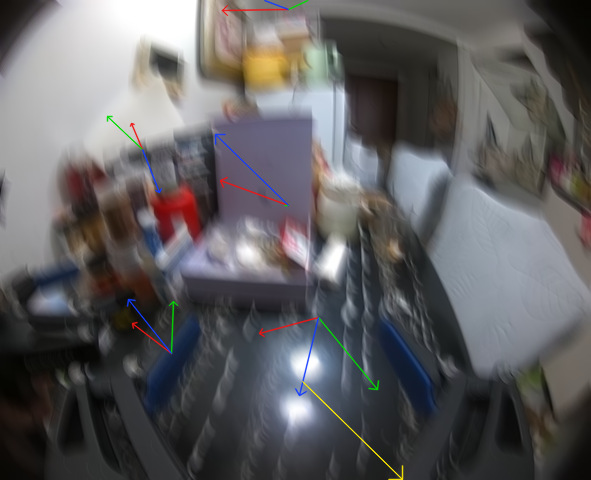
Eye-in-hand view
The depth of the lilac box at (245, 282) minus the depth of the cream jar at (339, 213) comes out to -5 inches.
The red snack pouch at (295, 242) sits 17 inches from the camera.
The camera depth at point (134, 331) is 12 inches.
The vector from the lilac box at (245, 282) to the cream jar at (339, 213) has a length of 10 inches.
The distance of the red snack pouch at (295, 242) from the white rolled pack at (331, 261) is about 3 inches.
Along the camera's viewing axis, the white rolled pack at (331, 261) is 17 inches out.
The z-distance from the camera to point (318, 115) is 38 inches.
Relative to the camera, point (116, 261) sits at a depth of 12 inches.
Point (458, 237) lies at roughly 17 inches from the camera.
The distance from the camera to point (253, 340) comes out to 12 inches.
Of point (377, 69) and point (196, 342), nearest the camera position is point (196, 342).
